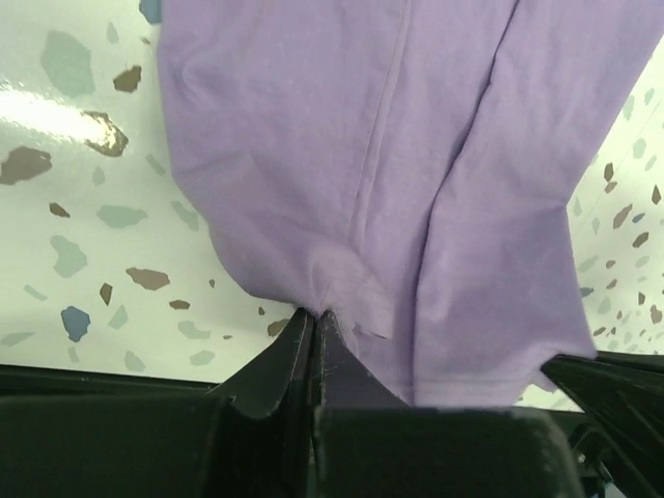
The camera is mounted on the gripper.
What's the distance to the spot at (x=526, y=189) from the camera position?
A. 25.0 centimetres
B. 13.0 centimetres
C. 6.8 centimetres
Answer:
A
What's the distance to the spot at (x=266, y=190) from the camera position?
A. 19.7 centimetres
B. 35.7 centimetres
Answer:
A
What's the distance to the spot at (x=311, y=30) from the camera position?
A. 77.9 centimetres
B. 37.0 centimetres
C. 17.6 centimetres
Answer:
C
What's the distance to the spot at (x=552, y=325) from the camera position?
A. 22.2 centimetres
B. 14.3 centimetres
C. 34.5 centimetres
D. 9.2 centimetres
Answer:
A
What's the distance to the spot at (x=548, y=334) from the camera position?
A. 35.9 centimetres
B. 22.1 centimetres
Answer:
B
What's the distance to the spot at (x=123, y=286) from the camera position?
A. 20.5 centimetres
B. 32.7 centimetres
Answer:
A
